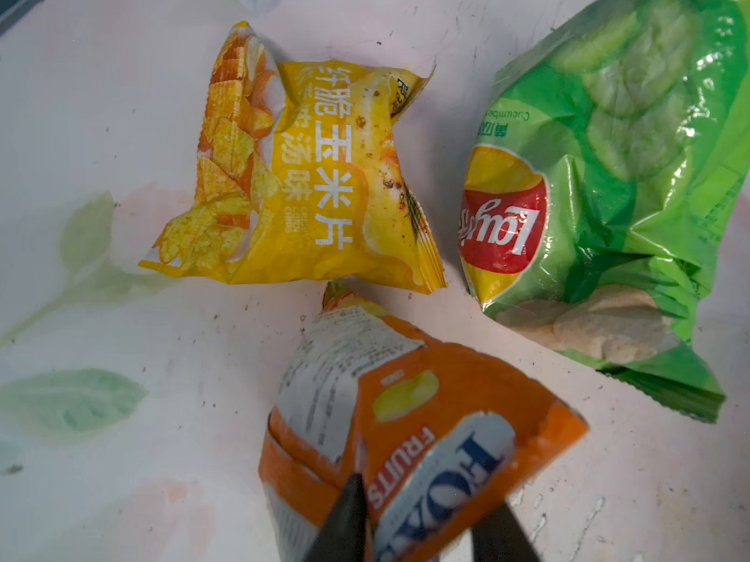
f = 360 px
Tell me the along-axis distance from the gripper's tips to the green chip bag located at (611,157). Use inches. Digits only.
3

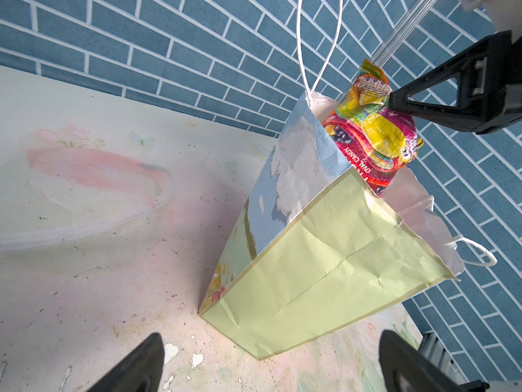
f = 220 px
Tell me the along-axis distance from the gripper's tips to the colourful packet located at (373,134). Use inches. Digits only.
7

